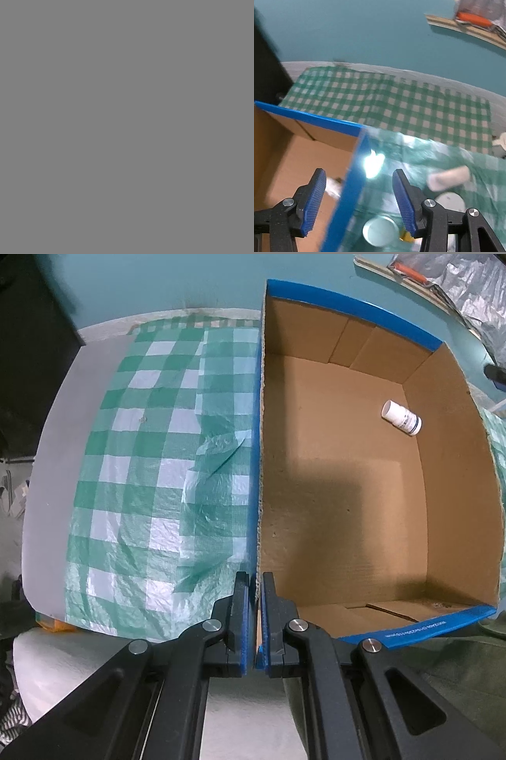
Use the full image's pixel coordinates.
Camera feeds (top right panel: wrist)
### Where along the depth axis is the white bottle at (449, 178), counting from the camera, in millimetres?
211mm.

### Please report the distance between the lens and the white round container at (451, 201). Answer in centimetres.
20.0cm.

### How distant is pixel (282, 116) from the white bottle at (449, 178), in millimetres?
285mm.

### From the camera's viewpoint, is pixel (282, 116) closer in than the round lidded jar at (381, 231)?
No.

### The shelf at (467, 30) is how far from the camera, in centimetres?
44.0cm.

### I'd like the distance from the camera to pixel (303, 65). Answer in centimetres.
95.1cm.

